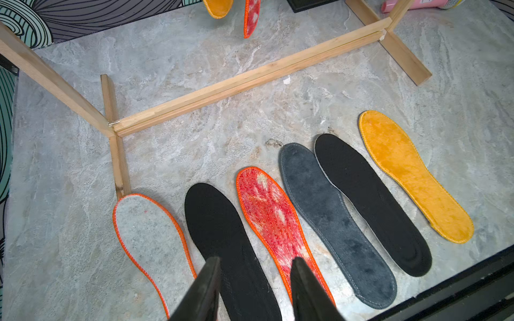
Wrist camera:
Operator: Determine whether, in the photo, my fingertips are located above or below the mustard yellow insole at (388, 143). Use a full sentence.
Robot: In the photo, the fingertips are below the mustard yellow insole at (388, 143).
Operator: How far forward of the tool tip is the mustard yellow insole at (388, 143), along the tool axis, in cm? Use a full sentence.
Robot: The axial distance from the jaws to the mustard yellow insole at (388, 143) is 23.7 centimetres.
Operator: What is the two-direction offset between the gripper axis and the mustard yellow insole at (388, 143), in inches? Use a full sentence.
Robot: Aligning the claw with the mustard yellow insole at (388, 143) in the gripper's frame takes 9.4 inches right and 1.0 inches down.
